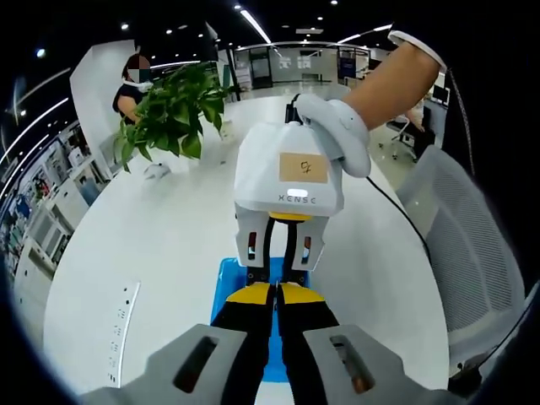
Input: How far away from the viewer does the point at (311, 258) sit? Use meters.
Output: The picture puts the point at (311, 258) at a depth of 0.161 metres.
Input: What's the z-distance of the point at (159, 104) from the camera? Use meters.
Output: In camera coordinates, the point at (159, 104) has a depth of 0.352 metres.
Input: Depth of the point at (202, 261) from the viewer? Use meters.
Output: From the lens, the point at (202, 261) is about 0.301 metres away.
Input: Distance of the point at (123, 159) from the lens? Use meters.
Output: The depth of the point at (123, 159) is 0.344 metres.
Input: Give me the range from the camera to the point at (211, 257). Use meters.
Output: From the lens, the point at (211, 257) is about 0.307 metres away.
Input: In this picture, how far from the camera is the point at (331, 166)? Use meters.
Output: Seen from the camera, the point at (331, 166) lies at a depth of 0.093 metres.
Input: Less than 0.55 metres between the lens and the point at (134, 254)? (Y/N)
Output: Y
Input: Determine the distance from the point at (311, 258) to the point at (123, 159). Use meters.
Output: The vector from the point at (311, 258) to the point at (123, 159) has a length of 0.511 metres.
